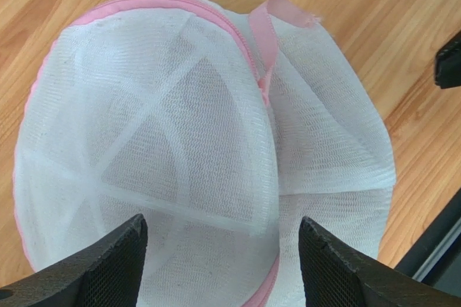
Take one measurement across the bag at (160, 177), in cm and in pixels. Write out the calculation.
True size ≈ 18.5 cm
Edges: (23, 246), (359, 78)
Size in the image = sqrt((359 - 23)^2 + (246 - 78)^2) = 376 px
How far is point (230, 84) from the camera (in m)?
0.14
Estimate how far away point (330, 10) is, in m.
0.23
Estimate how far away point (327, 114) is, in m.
0.17
